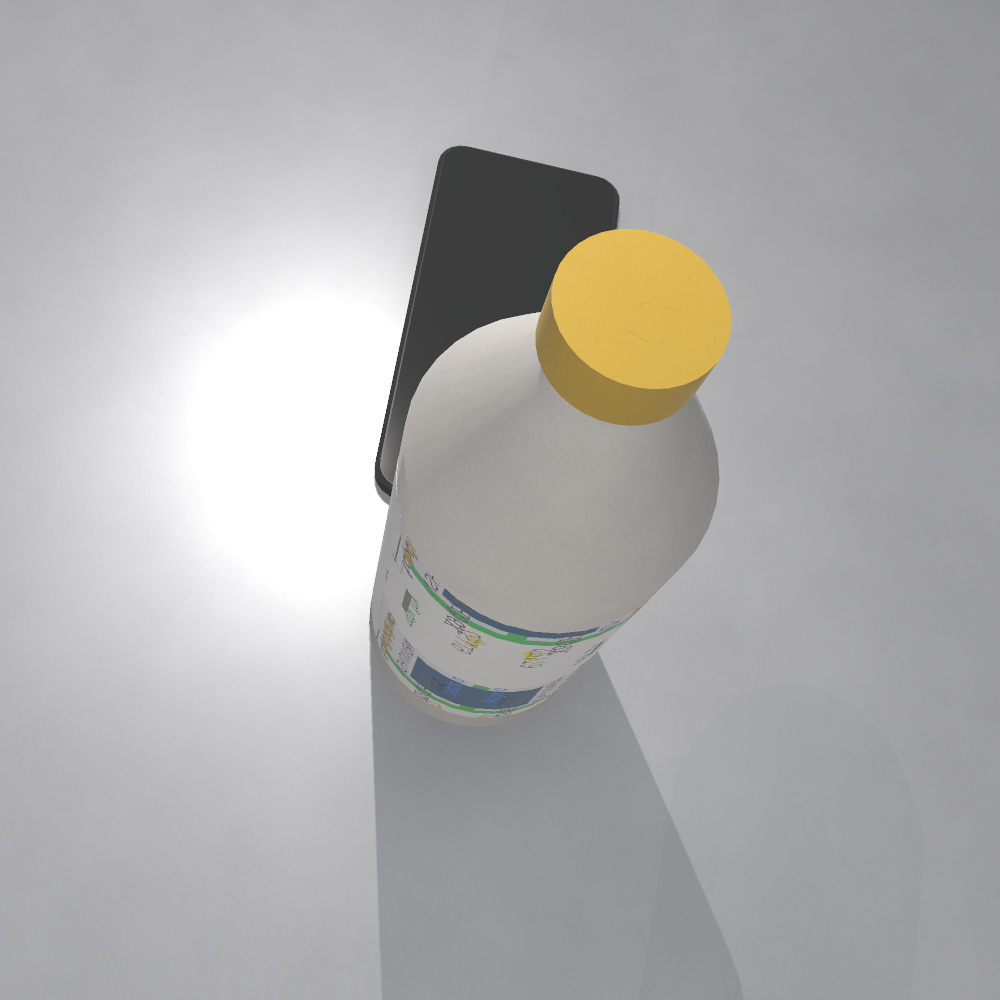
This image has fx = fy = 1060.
Give me the difference in range between the spot at [392, 680] and the bottle near [550, 481], the first being farther. 13.2 cm
Which is the closer of the two, the spot at [444, 153] or the spot at [982, 103]? The spot at [444, 153]
Taking depth into account, what's the distance between the spot at [444, 153] and the bottle near [550, 481]? 24.5 cm
